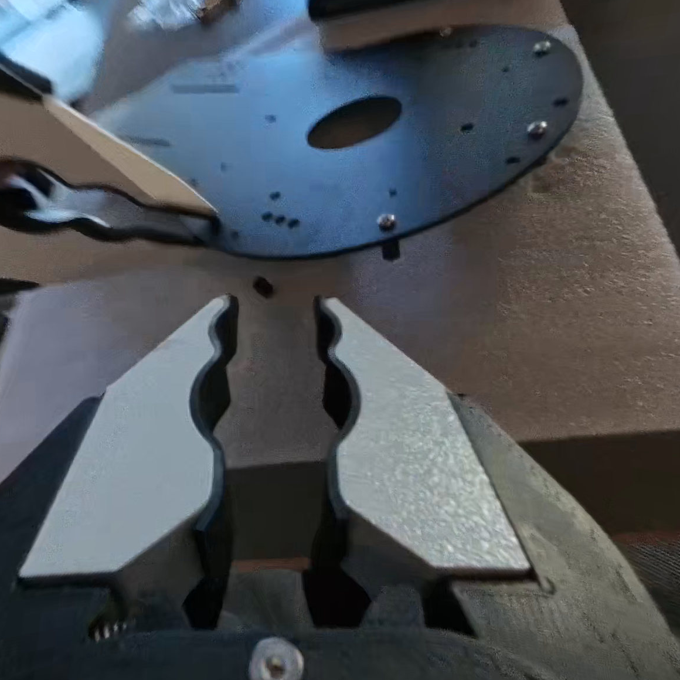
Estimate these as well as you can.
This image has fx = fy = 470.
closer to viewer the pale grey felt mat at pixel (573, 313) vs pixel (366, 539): pixel (366, 539)
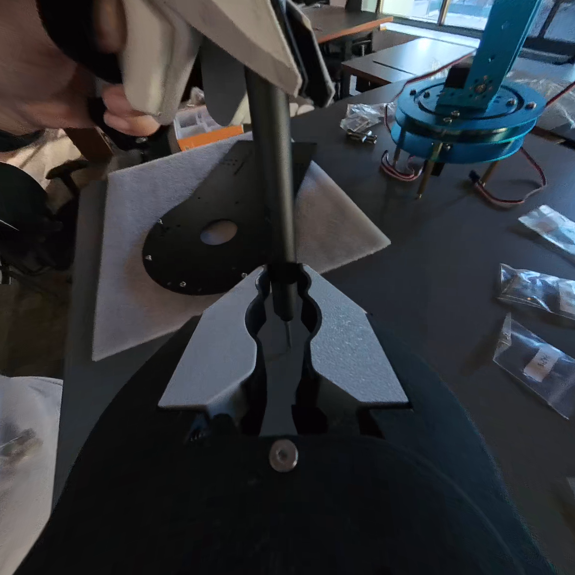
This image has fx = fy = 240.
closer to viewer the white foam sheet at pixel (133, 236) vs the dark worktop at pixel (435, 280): the dark worktop
